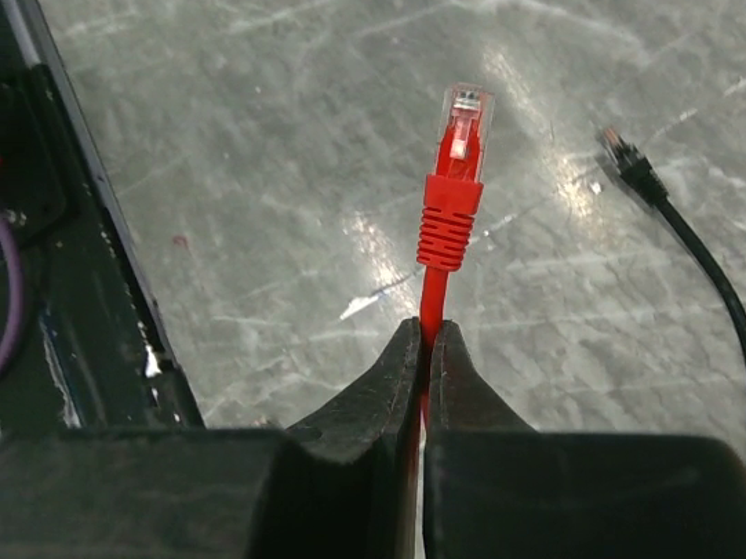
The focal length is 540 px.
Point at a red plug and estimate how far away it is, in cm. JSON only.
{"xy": [452, 196], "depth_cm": 12.7}
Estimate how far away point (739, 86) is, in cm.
26.3
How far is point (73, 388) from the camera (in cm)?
33.2
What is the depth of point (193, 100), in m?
0.339
